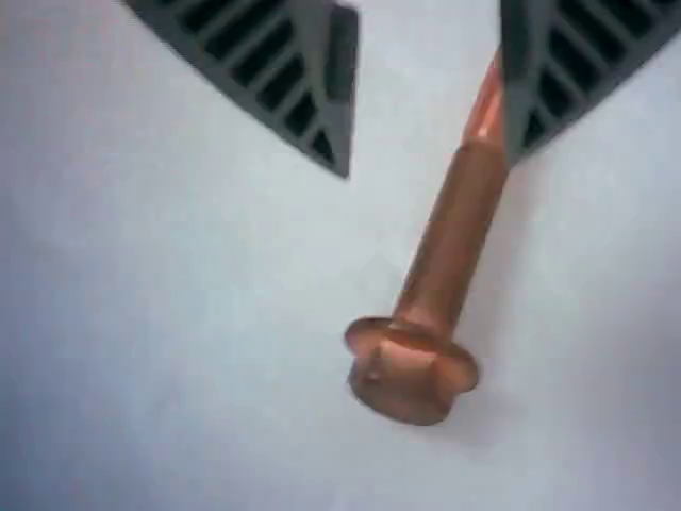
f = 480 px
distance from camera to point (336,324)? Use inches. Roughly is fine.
8
